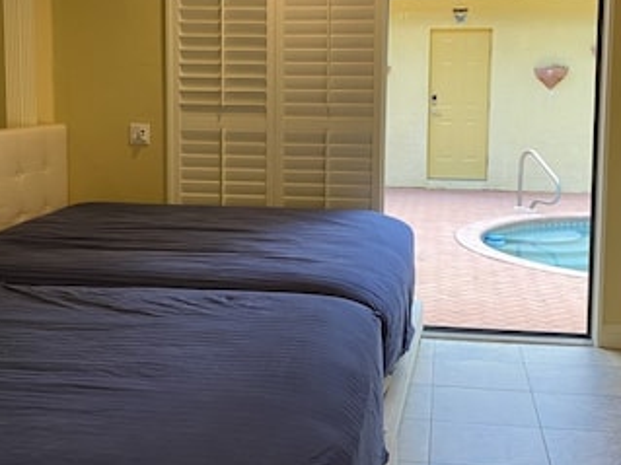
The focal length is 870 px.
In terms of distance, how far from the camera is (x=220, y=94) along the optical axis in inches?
184

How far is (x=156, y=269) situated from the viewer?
324cm

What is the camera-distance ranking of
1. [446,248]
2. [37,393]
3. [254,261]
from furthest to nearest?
[446,248]
[254,261]
[37,393]

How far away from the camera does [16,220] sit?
4324mm

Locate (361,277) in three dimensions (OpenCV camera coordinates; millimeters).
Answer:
(184, 162, 3216)

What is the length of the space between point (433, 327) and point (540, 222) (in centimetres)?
446

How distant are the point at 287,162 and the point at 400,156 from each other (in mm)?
6888

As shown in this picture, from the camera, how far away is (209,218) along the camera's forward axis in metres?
4.19

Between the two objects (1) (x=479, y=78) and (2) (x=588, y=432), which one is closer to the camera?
(2) (x=588, y=432)

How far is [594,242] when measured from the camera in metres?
4.69

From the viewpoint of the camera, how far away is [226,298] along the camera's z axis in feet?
9.42

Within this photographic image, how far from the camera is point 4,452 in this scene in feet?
5.72

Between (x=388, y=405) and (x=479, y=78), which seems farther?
(x=479, y=78)

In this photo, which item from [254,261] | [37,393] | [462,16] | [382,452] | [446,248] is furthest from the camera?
[462,16]

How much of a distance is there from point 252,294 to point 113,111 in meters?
2.24

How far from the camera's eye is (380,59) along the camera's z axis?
4.54m

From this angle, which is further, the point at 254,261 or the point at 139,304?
the point at 254,261

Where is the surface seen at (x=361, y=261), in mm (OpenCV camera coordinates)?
(197, 112, 3432)

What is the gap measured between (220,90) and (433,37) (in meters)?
7.03

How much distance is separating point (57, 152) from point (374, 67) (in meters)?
1.79

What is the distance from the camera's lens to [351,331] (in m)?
2.64

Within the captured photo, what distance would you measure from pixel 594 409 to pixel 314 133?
195 cm

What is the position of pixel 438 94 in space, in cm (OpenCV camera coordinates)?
(166, -180, 1124)
